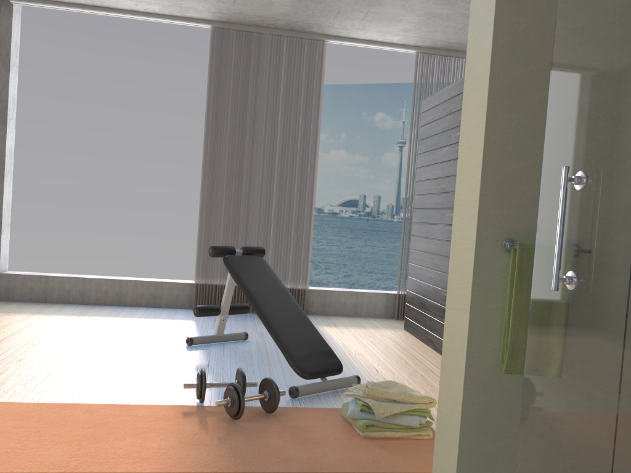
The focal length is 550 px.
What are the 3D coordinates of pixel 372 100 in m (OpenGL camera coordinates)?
(3.68, 8.77, -35.27)

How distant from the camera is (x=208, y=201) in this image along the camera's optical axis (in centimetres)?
527

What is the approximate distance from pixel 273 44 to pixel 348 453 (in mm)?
4090

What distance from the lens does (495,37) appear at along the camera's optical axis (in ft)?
5.79

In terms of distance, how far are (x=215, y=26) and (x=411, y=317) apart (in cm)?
328

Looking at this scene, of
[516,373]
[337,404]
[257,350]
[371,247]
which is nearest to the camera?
[516,373]

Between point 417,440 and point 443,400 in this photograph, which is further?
point 417,440

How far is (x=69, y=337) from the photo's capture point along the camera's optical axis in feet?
13.0

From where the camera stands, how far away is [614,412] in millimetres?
1145

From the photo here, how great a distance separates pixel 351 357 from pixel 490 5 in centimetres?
274

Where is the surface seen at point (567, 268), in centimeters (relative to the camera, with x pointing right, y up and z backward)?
(62, -8, -134)

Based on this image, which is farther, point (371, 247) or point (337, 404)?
point (371, 247)

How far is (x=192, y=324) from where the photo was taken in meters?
4.67

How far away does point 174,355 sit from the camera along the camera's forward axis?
3.69 meters

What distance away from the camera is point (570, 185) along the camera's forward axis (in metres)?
1.35

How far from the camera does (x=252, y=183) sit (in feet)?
17.4

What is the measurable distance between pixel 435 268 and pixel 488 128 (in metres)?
2.77

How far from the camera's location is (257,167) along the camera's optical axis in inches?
209

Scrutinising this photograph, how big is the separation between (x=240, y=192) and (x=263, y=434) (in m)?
3.17

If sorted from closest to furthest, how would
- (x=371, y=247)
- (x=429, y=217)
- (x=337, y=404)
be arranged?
(x=337, y=404) < (x=429, y=217) < (x=371, y=247)

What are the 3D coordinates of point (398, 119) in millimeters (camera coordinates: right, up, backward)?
(5259, 7409, -34673)

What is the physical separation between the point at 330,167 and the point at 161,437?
113 ft
